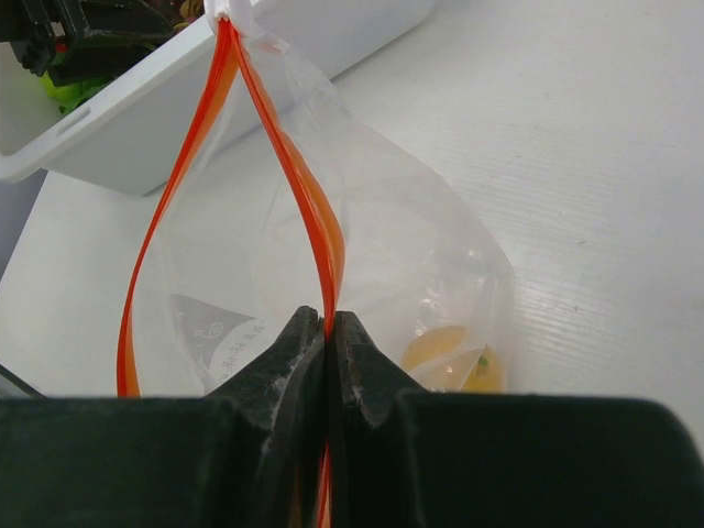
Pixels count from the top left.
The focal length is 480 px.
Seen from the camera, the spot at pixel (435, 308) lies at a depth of 363 mm.
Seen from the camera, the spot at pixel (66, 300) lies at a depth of 527 mm.
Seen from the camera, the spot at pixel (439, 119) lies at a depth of 401 mm.
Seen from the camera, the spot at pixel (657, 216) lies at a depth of 325 mm.
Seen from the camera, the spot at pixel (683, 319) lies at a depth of 307 mm.
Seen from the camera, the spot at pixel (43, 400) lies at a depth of 34 mm.
